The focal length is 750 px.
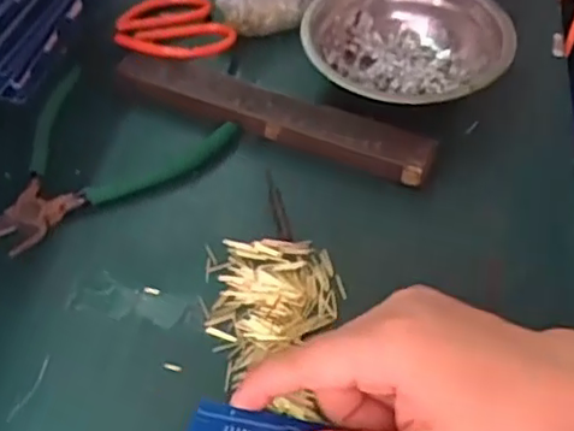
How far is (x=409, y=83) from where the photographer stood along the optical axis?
46.9 cm

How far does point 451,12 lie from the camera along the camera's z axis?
0.50 m

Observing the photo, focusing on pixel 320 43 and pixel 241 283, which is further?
pixel 320 43

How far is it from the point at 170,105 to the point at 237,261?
0.414 ft

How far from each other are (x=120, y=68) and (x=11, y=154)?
0.09 m

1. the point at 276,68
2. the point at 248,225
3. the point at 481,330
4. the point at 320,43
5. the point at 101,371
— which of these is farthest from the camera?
the point at 276,68

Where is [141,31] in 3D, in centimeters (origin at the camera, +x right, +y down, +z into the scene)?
(-9.7, -12.2, 49.6)

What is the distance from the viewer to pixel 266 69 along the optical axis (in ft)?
1.74

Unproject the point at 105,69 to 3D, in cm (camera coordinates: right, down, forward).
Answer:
(-11.4, -9.2, 46.9)

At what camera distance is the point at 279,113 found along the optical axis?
440mm

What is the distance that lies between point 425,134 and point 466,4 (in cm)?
11.4

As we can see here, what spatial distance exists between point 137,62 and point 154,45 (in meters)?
0.02

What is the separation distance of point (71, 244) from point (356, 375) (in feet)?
0.61

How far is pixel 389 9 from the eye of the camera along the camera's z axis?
20.04 inches

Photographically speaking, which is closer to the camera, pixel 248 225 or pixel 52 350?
pixel 52 350

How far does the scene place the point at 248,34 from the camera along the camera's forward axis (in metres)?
0.52

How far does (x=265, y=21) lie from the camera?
0.51 m

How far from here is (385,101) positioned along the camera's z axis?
1.391ft

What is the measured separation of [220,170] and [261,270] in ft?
0.27

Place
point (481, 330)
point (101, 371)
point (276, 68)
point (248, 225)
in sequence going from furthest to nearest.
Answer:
point (276, 68), point (248, 225), point (101, 371), point (481, 330)

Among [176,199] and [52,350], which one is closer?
[52,350]

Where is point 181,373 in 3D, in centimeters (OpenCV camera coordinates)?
(-4.8, 7.2, 34.0)

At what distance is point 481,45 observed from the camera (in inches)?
18.87
